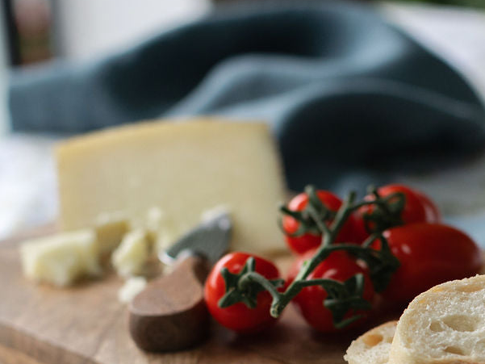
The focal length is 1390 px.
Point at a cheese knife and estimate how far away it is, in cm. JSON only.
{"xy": [179, 290], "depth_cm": 61.9}
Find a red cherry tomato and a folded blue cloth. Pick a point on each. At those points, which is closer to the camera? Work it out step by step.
Red cherry tomato: pixel (429, 258), depth ~ 61.0 cm
Folded blue cloth: pixel (283, 85), depth ~ 91.4 cm
Depths: 61.0 < 91.4
Answer: red cherry tomato
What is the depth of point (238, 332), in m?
0.612
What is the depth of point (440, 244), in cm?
61.3
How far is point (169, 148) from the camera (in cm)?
74.1
